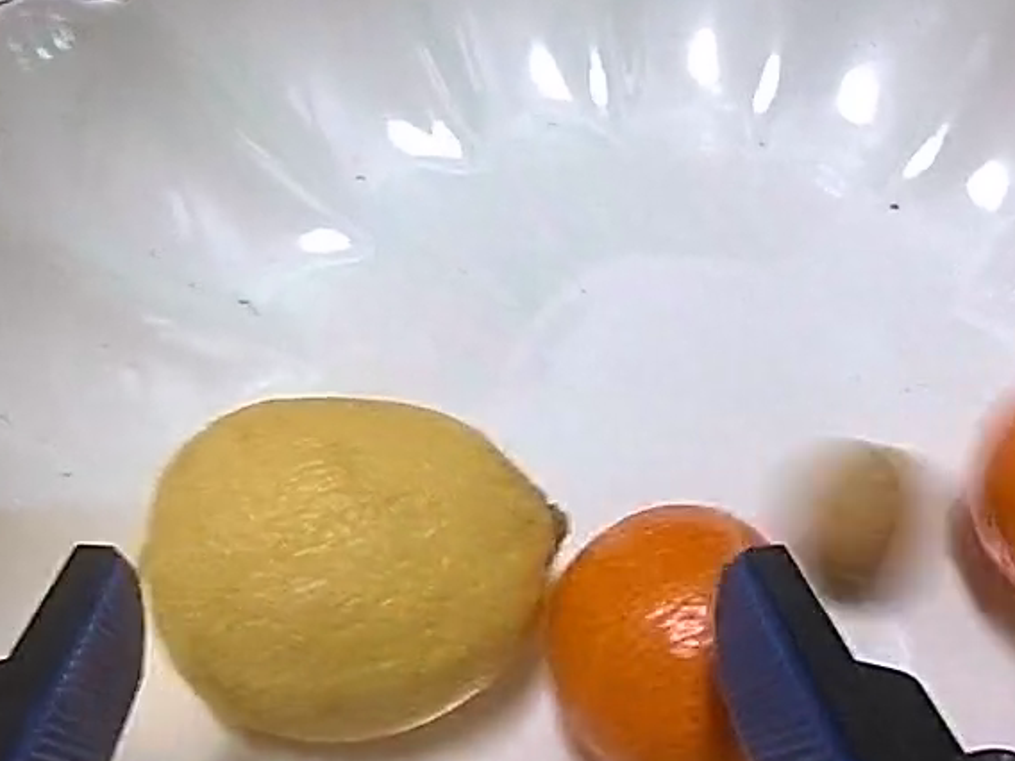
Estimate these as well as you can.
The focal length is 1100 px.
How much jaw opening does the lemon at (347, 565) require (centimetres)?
5.9 cm
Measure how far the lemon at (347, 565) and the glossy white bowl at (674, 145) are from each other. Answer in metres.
0.152 m
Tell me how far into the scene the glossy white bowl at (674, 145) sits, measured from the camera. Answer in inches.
10.3 in
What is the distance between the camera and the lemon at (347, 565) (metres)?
0.149 m
